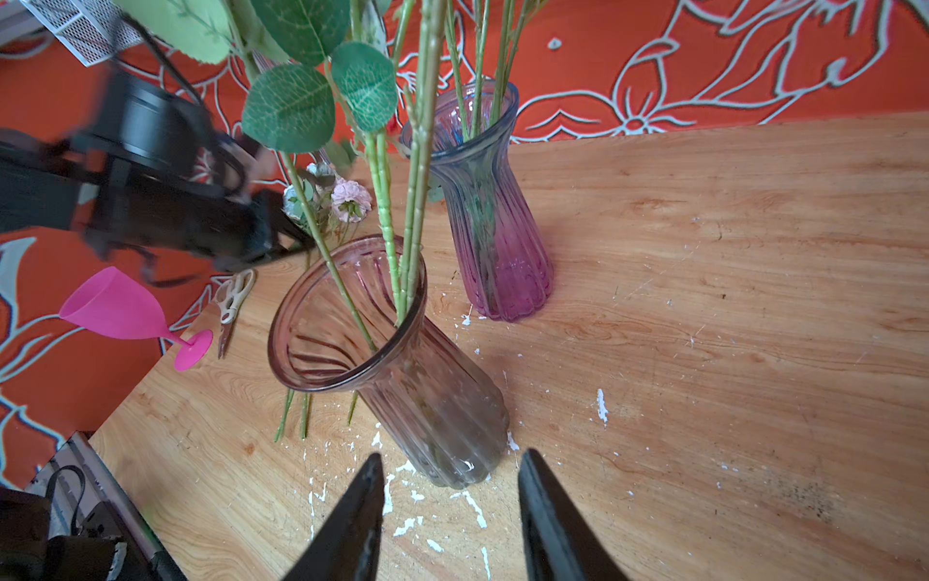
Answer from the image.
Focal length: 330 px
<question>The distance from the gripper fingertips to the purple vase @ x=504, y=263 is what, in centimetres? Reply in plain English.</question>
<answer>The straight-line distance between the gripper tips and the purple vase @ x=504, y=263 is 25.7 centimetres.</answer>
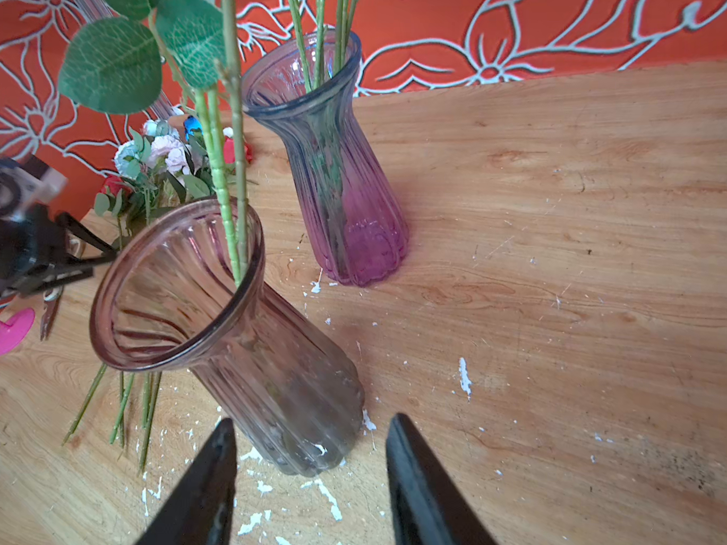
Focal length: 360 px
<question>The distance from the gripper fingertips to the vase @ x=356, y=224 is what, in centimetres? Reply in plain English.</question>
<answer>The straight-line distance between the gripper tips and the vase @ x=356, y=224 is 25.9 centimetres.</answer>
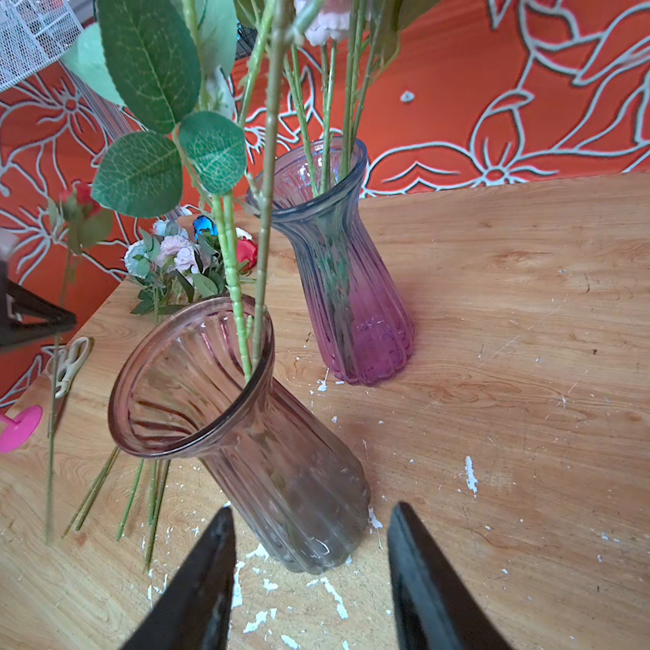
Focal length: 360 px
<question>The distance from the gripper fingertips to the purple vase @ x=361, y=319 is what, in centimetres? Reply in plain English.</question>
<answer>The straight-line distance between the gripper tips and the purple vase @ x=361, y=319 is 26.5 centimetres.</answer>
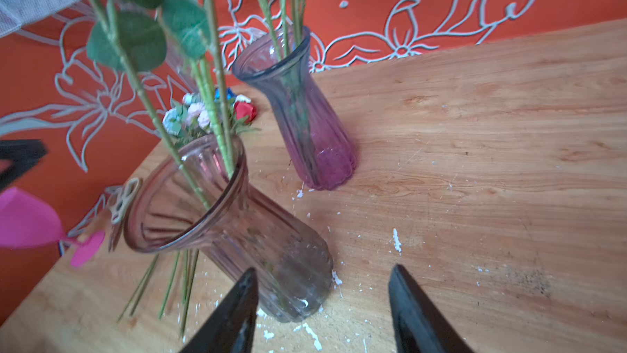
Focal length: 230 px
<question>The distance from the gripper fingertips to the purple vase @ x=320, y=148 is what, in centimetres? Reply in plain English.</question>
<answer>The straight-line distance between the gripper tips and the purple vase @ x=320, y=148 is 25.4 centimetres.</answer>
